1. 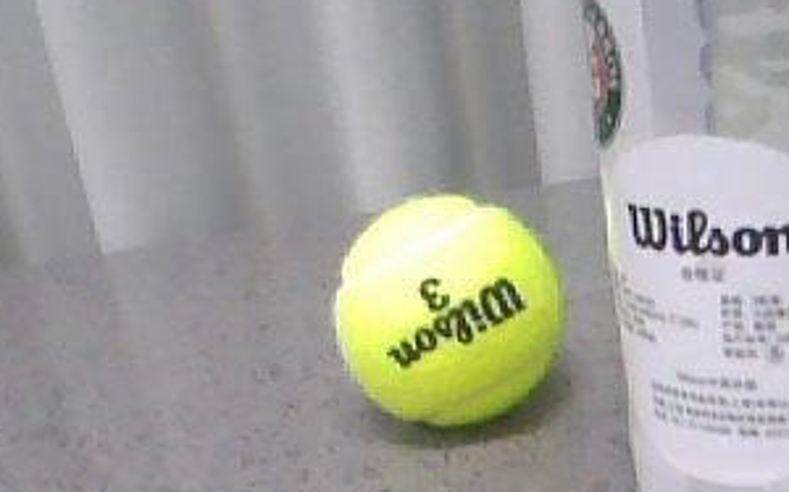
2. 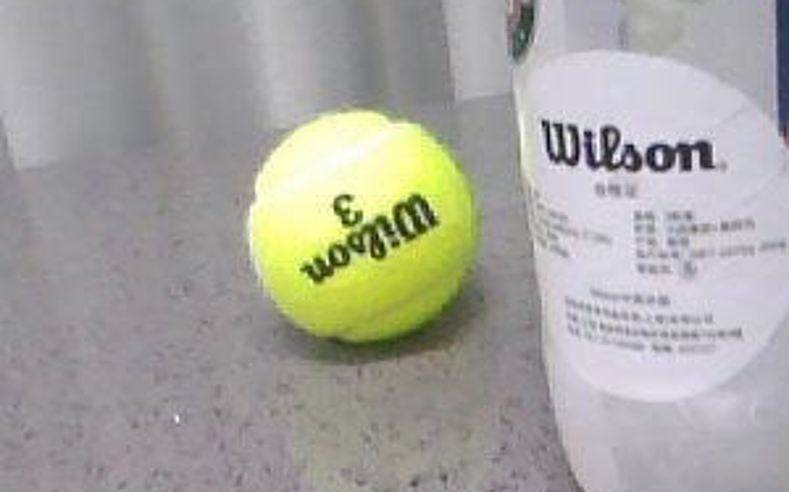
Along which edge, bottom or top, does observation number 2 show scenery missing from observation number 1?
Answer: bottom
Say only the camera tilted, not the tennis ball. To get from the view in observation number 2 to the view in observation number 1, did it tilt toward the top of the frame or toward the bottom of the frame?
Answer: toward the top of the frame
